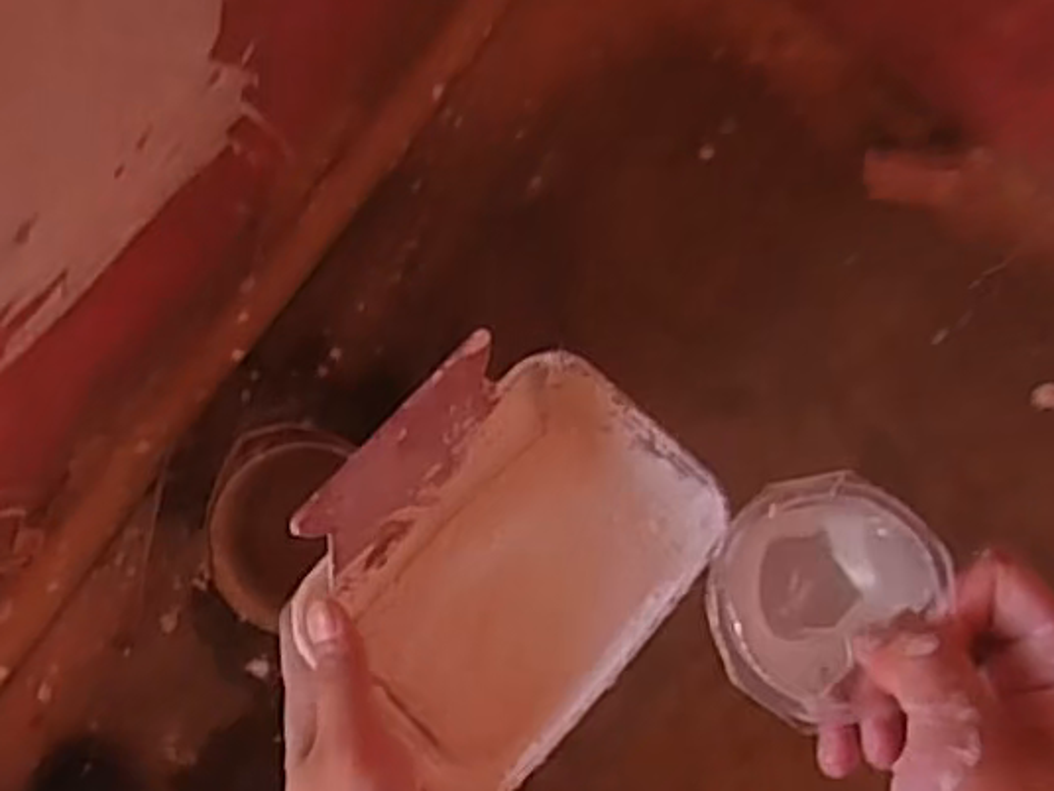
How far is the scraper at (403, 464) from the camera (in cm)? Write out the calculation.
Edges: (490, 334), (292, 535)
Physical span ≈ 11.5 cm
Apparent span = √((490 - 292)² + (535 - 334)²) = 282 px
Focal length ≈ 1110 px
Depth = focal length × physical span / apparent span = 1110 × 11.5 / 282 = 45.3 cm
